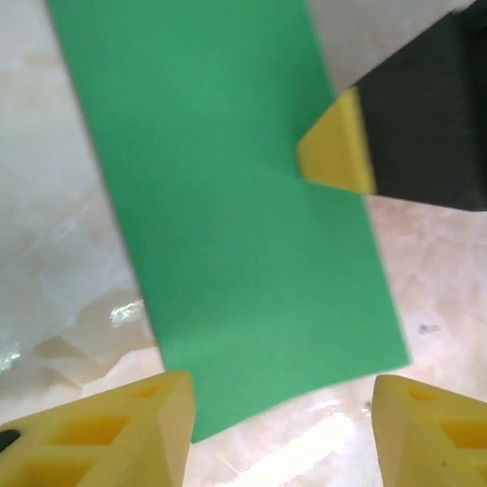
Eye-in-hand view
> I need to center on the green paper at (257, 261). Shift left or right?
Left.
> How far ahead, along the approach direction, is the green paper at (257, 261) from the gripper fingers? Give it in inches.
3.4 inches.
